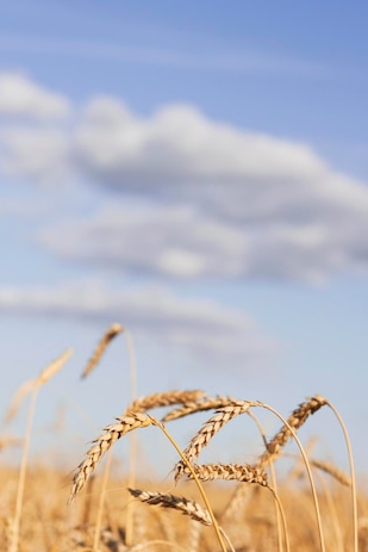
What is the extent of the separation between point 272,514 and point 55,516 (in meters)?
1.59

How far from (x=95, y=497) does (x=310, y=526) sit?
252 centimetres

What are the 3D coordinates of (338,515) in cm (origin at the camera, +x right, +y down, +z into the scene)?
(142, 219, 905)

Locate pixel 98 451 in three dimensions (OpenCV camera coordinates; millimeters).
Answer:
(-159, 326, 1834)

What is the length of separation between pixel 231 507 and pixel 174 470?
1357 millimetres

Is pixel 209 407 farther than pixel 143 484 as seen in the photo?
No

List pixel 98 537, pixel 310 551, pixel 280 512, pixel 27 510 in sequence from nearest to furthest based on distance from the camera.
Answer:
1. pixel 280 512
2. pixel 98 537
3. pixel 27 510
4. pixel 310 551

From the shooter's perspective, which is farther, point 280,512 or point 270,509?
point 270,509

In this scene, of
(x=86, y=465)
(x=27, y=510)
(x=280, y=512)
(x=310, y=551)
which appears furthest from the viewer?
(x=310, y=551)

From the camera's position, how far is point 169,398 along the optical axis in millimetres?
2971

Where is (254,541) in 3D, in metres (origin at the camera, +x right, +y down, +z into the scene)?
(0.55, 2.07, 7.68)

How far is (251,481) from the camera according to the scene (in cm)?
201

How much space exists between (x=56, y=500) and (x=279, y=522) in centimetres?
646

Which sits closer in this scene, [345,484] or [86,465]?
[86,465]

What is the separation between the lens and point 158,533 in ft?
19.7

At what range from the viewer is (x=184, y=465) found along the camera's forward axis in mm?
1876

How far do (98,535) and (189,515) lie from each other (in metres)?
1.52

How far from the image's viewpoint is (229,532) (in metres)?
6.22

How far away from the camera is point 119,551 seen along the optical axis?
11.7 feet

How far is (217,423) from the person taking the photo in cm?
191

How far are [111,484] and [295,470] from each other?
5.95 m

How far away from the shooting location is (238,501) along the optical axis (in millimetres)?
3215

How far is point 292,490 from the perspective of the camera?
10.9 m
